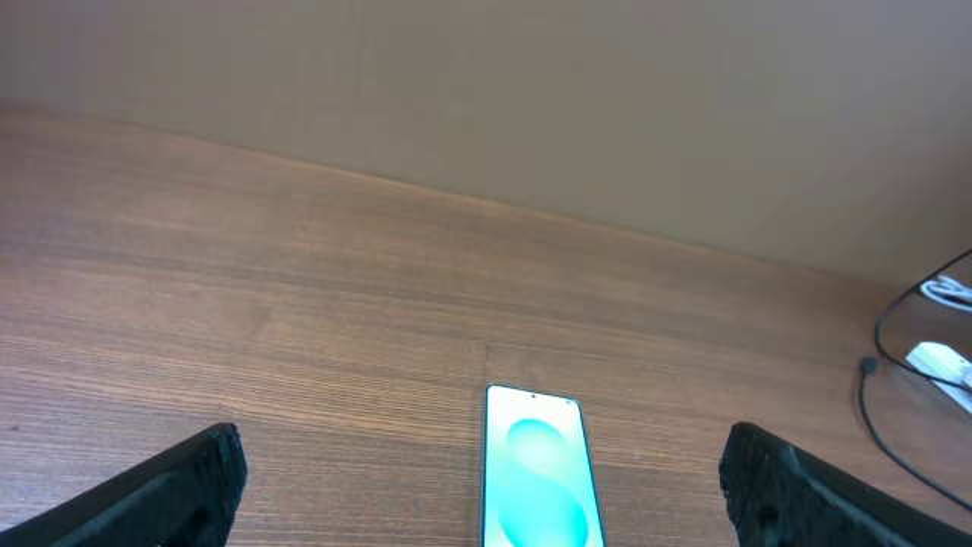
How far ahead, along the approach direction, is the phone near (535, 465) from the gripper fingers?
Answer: 14.7cm.
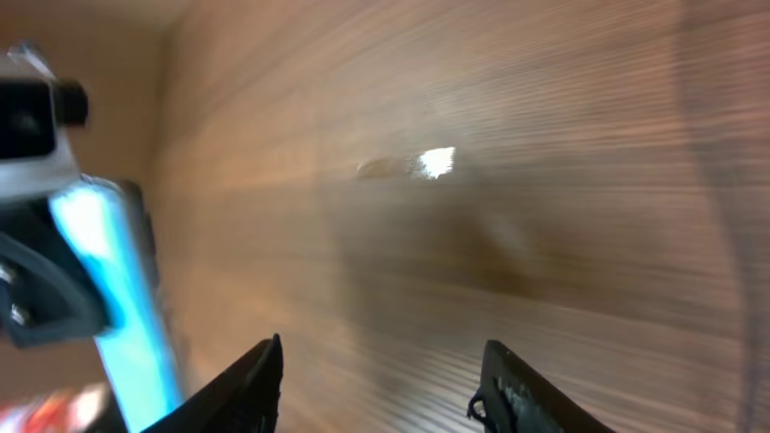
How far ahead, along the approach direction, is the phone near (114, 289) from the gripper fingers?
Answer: 4.2cm.
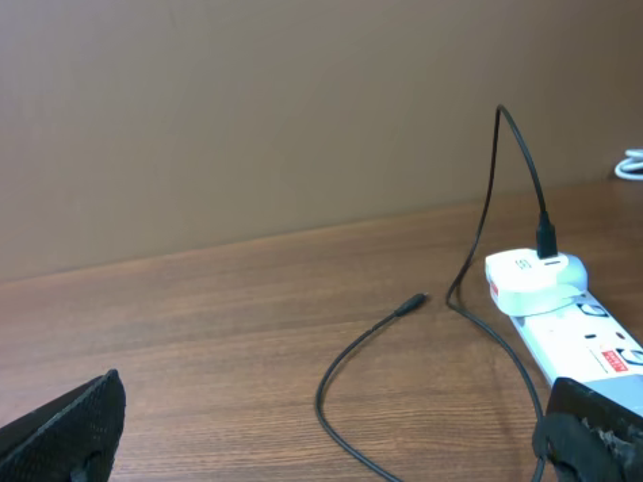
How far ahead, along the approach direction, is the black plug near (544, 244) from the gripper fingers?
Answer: 24.0cm.
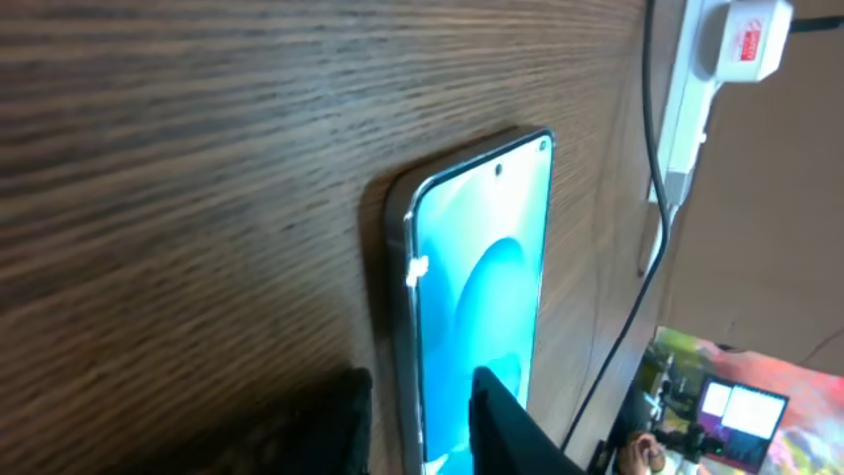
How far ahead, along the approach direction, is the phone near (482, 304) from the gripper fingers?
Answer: 2.8cm.
